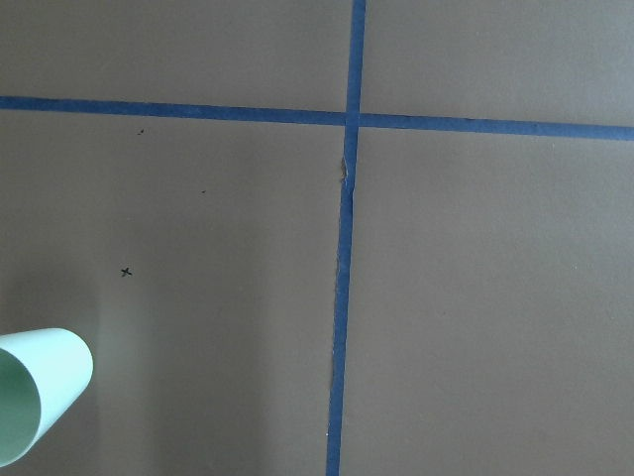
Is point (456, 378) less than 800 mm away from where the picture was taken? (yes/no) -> yes
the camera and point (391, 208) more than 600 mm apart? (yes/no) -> no
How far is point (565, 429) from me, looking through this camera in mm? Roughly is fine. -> 351
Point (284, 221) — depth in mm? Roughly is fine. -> 347
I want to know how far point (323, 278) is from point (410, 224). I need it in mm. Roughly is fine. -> 77
